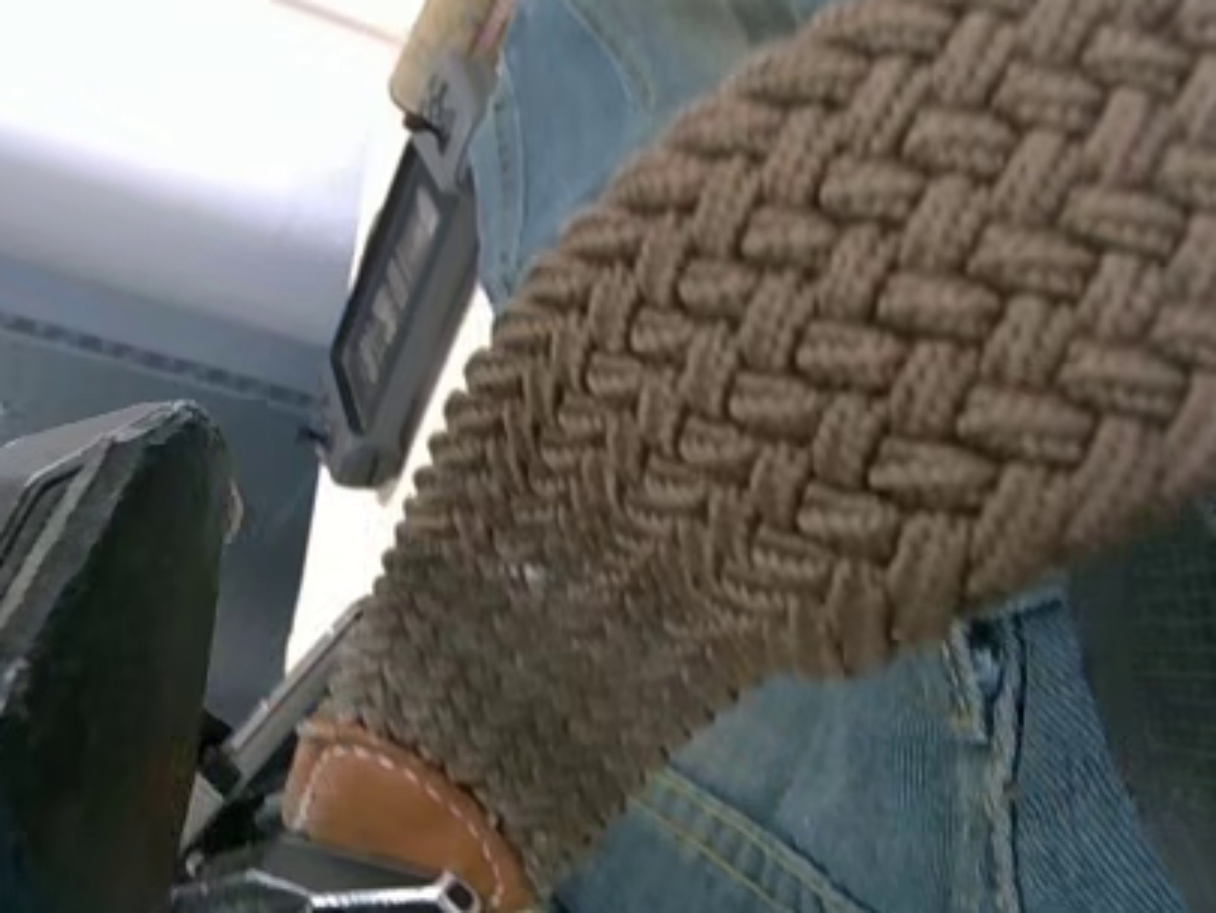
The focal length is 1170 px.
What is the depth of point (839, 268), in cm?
6.8
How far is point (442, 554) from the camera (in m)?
0.094
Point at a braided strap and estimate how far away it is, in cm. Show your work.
Position in the image: (1112, 205)
Edge pixels: (821, 22), (1113, 543)
Span in the image = √((1113 − 821)² + (543 − 22)²) = 597 px
True span ≈ 3.5 cm
Distance from the camera = focal length × true span / span in the image = 1170 × 3.5 / 597 = 6.9 cm
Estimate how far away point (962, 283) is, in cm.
6.5
